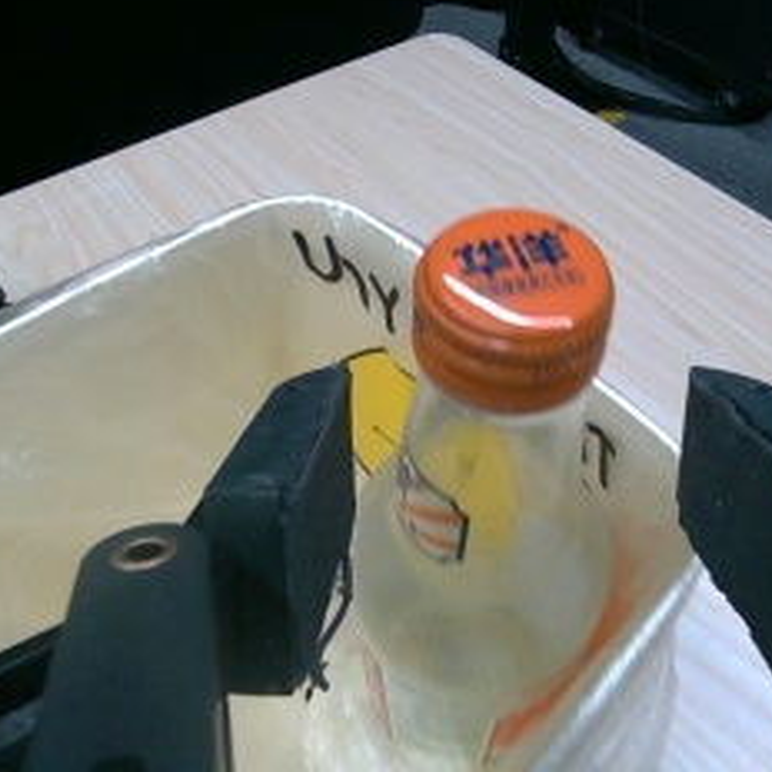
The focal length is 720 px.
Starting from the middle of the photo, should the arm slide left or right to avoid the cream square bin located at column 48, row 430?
right
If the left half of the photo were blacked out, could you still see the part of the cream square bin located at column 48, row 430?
no
